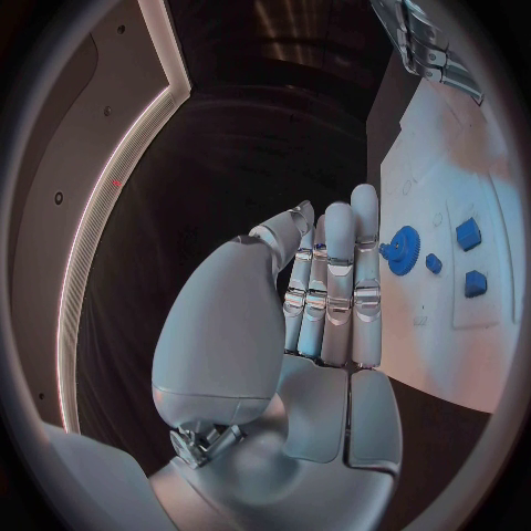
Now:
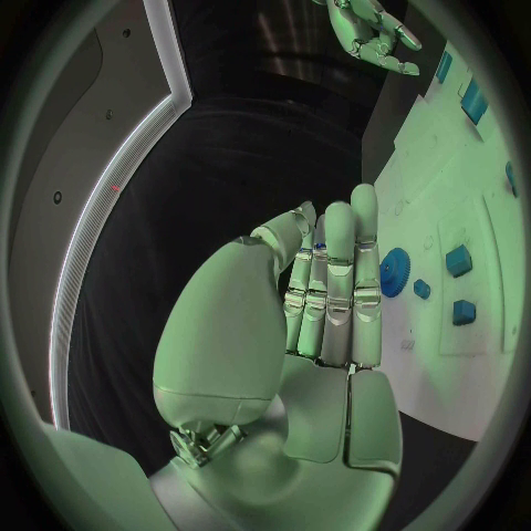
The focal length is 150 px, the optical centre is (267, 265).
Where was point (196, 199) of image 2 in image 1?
[199, 188]
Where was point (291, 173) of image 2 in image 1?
[294, 157]
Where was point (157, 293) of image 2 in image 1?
[163, 285]
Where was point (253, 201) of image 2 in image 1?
[257, 187]
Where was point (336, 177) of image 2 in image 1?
[340, 161]
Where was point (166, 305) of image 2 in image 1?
[172, 296]
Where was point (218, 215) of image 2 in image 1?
[222, 202]
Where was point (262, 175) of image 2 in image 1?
[265, 161]
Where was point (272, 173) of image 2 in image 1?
[275, 158]
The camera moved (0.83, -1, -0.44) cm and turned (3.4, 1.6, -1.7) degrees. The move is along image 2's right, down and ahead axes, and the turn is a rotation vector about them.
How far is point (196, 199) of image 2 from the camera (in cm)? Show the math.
Match in image 1: (199, 188)
Lens distortion: too large to triangulate
Depth: about 68.7 cm
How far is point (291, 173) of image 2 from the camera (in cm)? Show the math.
Match in image 1: (294, 157)
Lens distortion: too large to triangulate
Depth: about 71.8 cm
